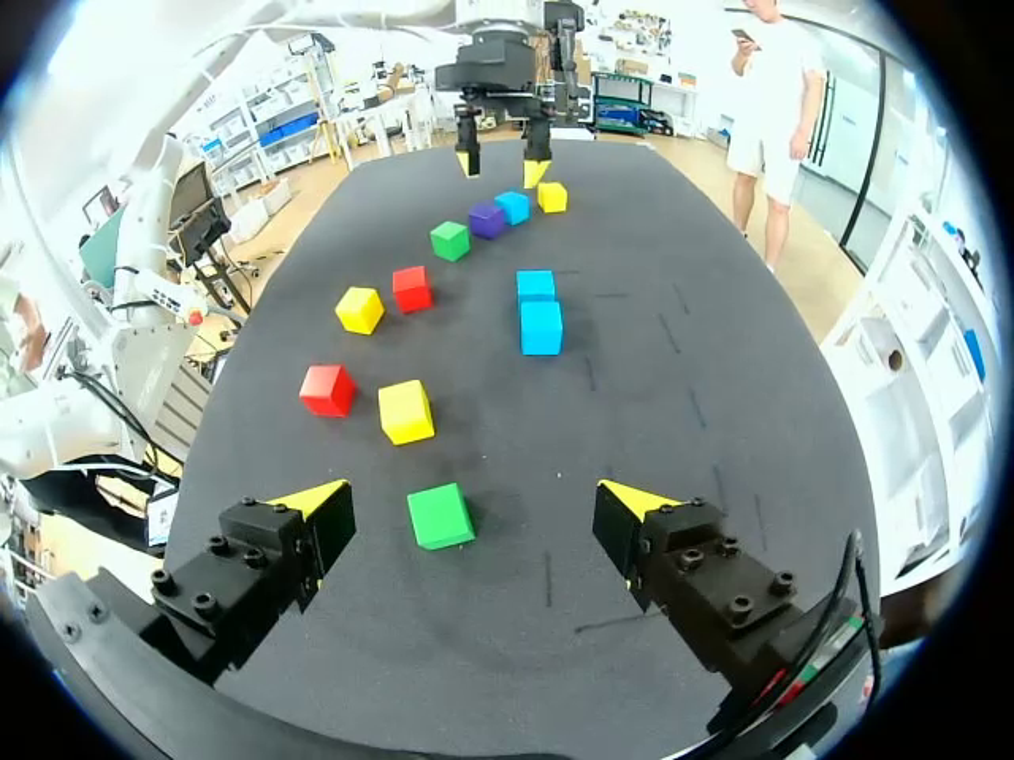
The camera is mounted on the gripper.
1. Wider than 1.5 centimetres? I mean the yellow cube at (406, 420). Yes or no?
yes
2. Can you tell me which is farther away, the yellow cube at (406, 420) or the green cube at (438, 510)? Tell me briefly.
It would be the yellow cube.
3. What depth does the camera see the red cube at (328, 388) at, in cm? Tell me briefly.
The red cube at (328, 388) sits about 22.7 centimetres away.
